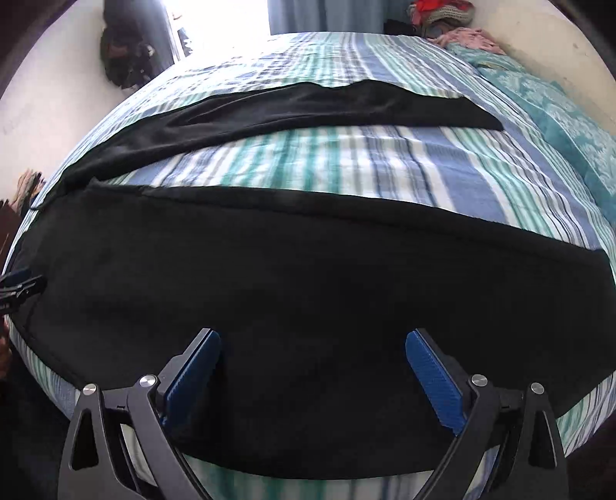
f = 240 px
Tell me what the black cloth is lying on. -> A striped bed cover
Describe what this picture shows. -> A gripper with blue pads is in front of a black cloth spread on a bed with a blue, green and white striped cover.
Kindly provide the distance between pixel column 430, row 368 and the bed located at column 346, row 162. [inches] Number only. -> 6.5
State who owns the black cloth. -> Can't tell from the photo
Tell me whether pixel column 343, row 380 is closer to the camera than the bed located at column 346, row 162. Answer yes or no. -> Yes.
